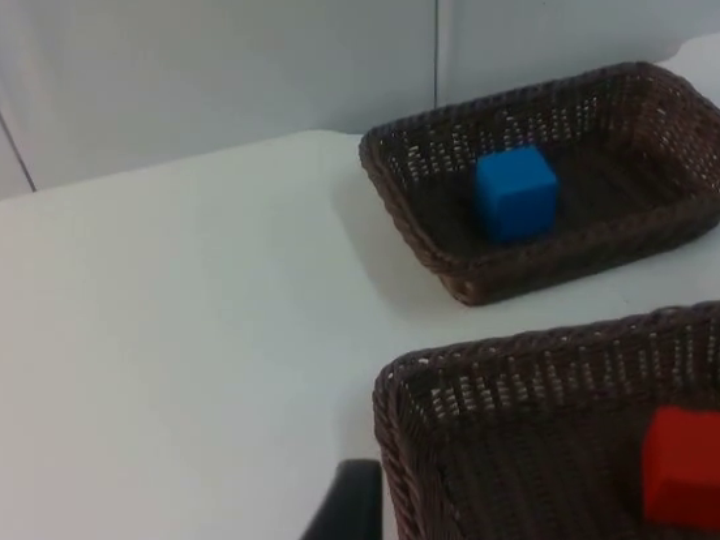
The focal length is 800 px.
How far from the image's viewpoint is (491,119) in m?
0.688

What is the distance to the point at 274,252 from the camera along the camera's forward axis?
67.3 centimetres

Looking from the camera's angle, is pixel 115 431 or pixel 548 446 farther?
pixel 115 431

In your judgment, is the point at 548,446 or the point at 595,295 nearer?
the point at 548,446

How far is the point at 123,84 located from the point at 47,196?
0.130 meters

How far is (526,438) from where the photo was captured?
51.2 centimetres

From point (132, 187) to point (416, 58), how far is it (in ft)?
0.969

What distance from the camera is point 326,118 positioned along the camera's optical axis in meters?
0.792

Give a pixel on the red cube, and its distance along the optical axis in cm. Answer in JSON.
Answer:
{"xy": [694, 467], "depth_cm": 43.7}

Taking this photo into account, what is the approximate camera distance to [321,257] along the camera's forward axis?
665mm

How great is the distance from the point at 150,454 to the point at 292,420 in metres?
0.097

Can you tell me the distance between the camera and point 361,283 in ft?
2.100

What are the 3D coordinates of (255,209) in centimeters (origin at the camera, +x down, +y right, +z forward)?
(-5.4, -9.3, 71.4)

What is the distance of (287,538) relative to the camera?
0.488m

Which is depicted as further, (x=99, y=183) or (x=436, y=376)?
(x=99, y=183)

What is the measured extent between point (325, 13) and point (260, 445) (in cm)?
39.0

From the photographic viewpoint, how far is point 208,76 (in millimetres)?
721

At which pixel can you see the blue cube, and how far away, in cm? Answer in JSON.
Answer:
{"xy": [514, 192], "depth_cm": 60.4}

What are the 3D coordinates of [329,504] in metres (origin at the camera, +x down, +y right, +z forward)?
(0.029, -0.004, 0.098)
